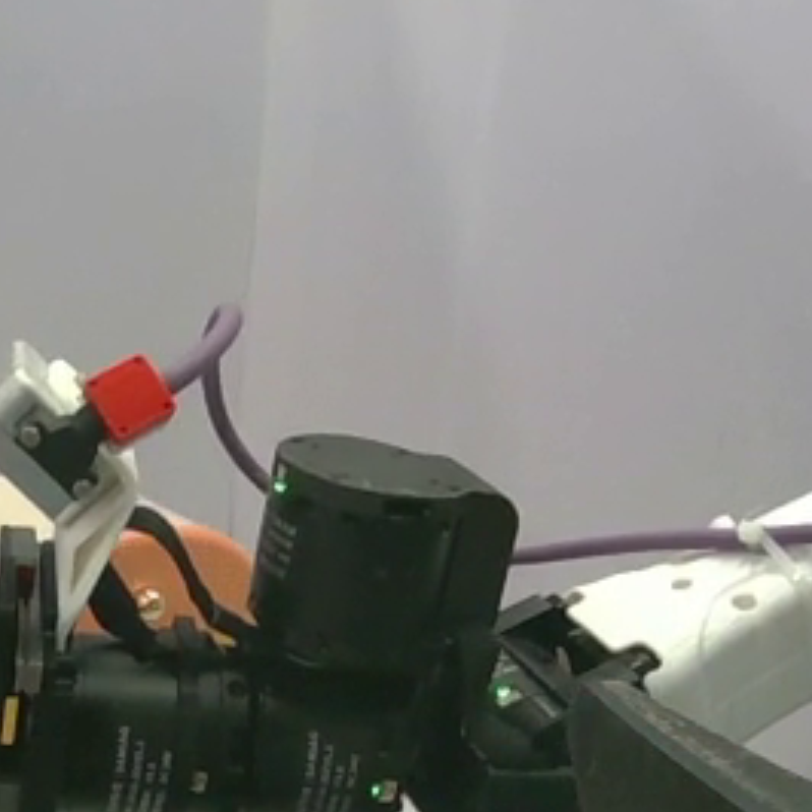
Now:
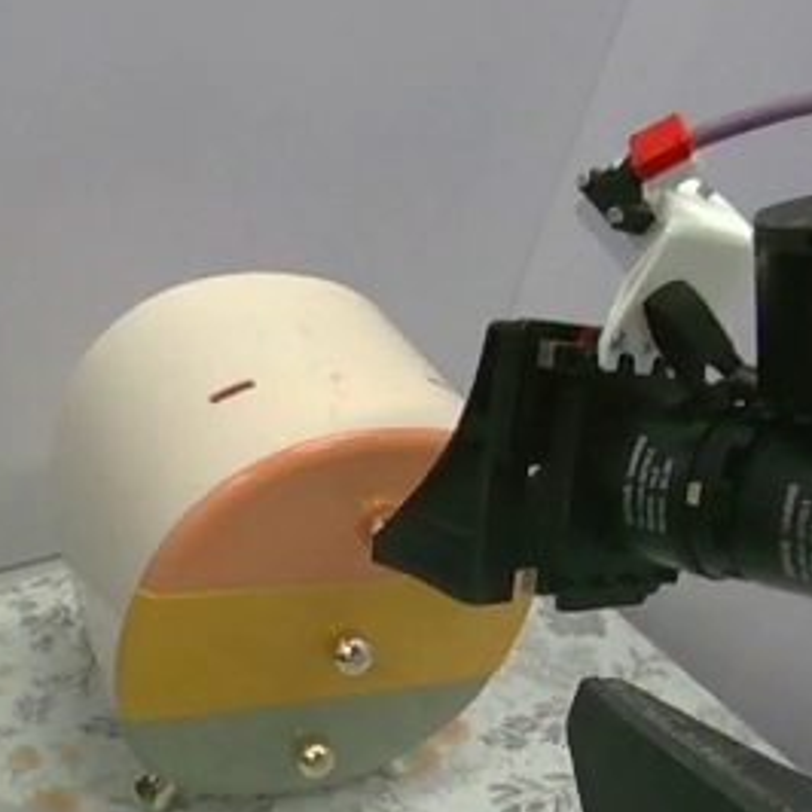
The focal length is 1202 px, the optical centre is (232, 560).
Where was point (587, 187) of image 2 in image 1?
moved
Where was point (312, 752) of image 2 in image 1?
hidden
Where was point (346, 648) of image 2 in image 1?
hidden
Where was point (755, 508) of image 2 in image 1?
moved
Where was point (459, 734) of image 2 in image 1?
hidden
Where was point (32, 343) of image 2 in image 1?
out of view
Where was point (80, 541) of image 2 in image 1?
out of view
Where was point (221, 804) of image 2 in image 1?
out of view
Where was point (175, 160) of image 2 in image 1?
out of view
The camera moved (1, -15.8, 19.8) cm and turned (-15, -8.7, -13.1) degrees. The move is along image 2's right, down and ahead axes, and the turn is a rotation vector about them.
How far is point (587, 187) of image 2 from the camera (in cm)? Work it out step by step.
In image 1: it moved, so can't triangulate
Depth ≈ 40.4 cm
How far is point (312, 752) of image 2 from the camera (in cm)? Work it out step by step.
In image 1: hidden, so can't triangulate
Depth ≈ 64.0 cm
